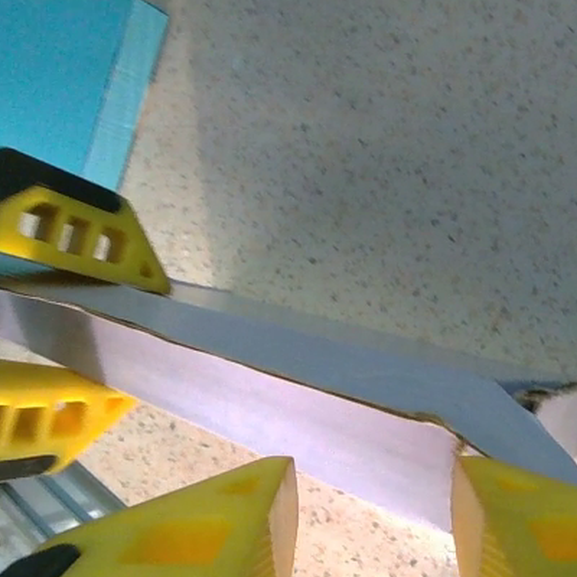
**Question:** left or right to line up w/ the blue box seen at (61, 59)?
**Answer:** Left

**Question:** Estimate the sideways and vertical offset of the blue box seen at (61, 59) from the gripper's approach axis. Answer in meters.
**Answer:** Left by 0.210 m, then up by 0.035 m

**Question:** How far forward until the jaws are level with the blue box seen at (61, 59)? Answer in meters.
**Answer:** 0.338 m

